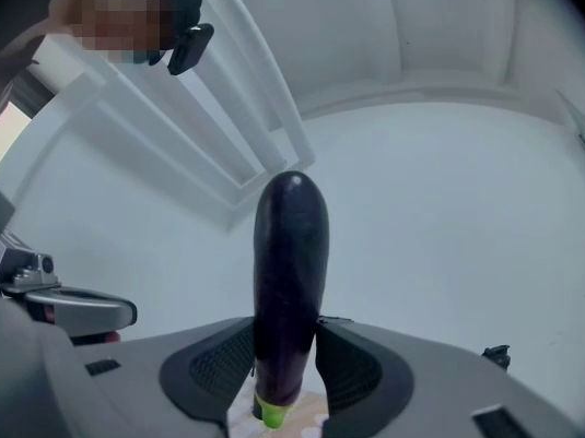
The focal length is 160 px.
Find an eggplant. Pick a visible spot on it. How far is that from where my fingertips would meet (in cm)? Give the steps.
Where the fingertips would meet: at (275, 314), depth ≈ 10.7 cm
Eggplant: at (290, 238), depth ≈ 8.9 cm
Ahead = object depth − fingertip depth = 8.9 − 10.7 = -1.8 cm
Right of the fingertips ≈ 1.0 cm
Down from the fingertips ≈ -5.2 cm
Distance = √(ahead² + right² + down²) = √((-1.8)² + 1.0² + (-5.2)²) = 5.6 cm
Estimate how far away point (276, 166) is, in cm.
103.2
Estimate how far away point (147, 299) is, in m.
0.554
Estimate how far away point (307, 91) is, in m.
1.668
